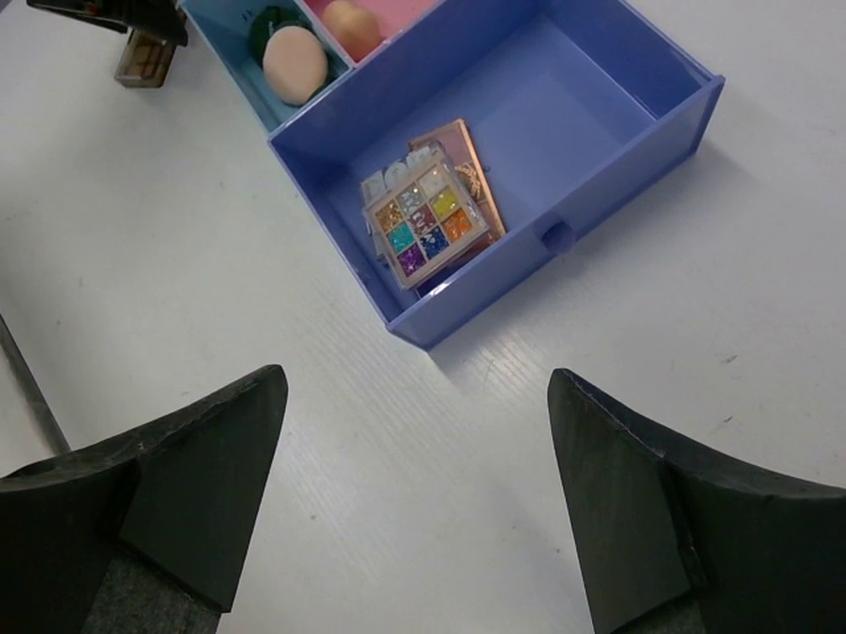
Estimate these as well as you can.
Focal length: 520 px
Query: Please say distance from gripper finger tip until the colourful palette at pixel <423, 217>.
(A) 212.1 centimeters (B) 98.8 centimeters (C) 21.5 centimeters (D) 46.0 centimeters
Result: C
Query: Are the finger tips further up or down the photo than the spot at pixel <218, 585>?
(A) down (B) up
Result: B
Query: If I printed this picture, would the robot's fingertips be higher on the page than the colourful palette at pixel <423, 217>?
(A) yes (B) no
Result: B
